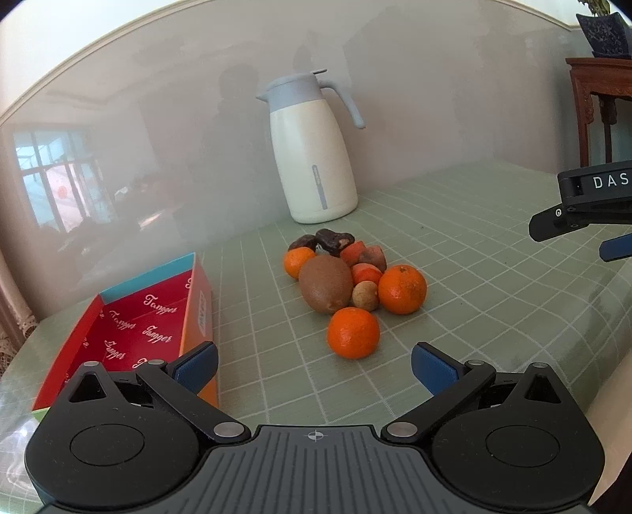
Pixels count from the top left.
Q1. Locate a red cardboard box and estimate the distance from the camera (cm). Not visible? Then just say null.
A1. [130, 328], 34 centimetres

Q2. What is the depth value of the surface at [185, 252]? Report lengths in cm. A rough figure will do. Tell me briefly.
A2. The surface at [185, 252] appears at a camera distance of 58 centimetres.

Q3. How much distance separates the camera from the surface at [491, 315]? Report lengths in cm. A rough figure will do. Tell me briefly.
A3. The estimated depth of the surface at [491, 315] from the camera is 20 centimetres.

